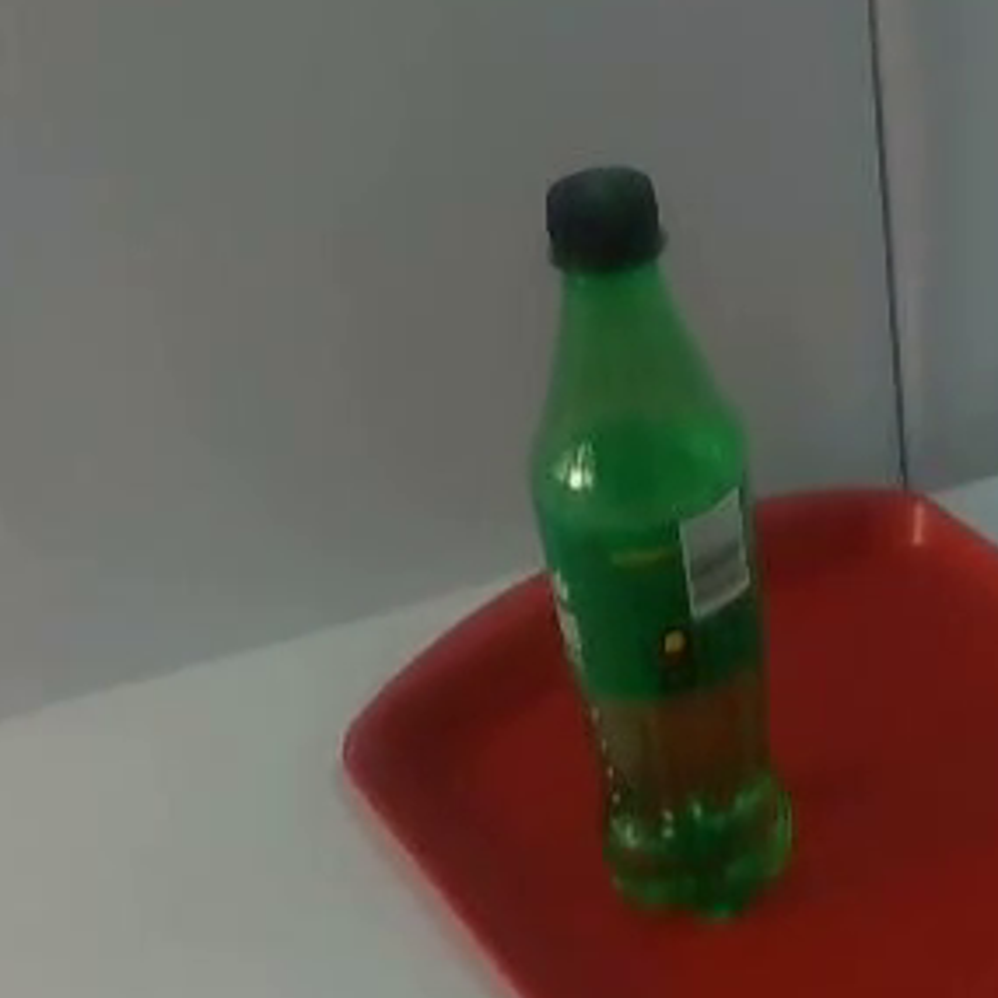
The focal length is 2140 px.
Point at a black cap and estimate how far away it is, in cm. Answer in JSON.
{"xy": [607, 229], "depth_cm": 53.9}
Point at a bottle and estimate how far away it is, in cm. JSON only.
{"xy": [639, 446], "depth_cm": 57.3}
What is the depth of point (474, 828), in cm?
73.0
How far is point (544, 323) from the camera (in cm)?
78.6
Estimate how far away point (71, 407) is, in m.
0.74
